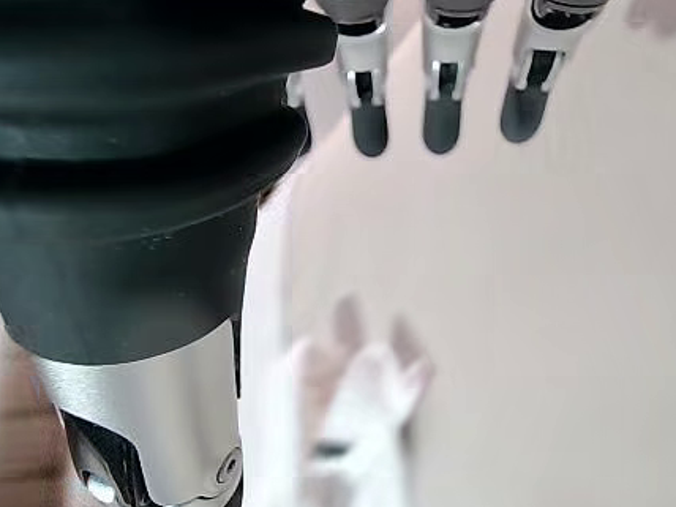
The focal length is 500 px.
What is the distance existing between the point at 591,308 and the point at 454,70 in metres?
0.110

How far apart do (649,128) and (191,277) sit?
0.189 metres

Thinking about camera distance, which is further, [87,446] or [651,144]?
[651,144]

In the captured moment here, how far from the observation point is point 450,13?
0.125 metres

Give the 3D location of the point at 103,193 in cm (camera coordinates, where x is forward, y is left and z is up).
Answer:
(4.9, 2.2, 0.6)

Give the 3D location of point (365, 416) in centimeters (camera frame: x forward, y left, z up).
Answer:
(28.4, -1.6, -9.5)

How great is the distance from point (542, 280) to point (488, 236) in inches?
1.49

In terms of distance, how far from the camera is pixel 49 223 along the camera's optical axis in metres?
0.049

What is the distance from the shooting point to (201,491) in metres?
0.079

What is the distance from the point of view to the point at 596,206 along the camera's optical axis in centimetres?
19.5

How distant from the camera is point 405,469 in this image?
25.8cm

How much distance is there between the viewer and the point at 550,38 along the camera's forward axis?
0.129 meters

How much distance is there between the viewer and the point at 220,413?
7.6cm

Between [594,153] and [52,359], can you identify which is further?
[594,153]

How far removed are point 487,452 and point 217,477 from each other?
0.173 meters

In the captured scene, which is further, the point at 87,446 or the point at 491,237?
the point at 491,237

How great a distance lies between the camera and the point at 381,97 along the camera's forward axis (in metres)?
0.154
